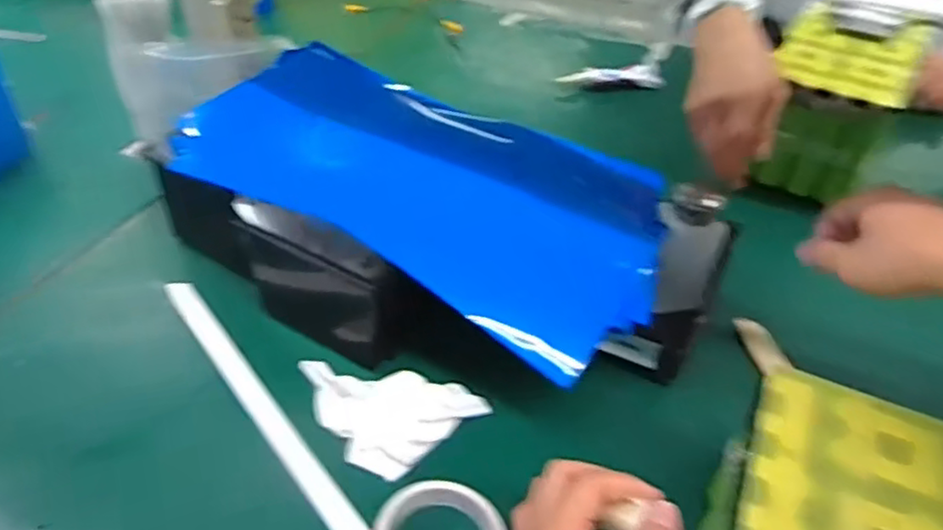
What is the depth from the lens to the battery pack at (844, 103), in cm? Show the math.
Edge pixels: (871, 13), (804, 201)
Actual size across the view ≈ 23.6 cm
Size in the image = √((871 - 804)² + (201 - 13)²) = 200 px
Focal length ≈ 680 px
Depth = focal length × actual size / size in the image = 680 × 23.6 / 200 = 80.2 cm
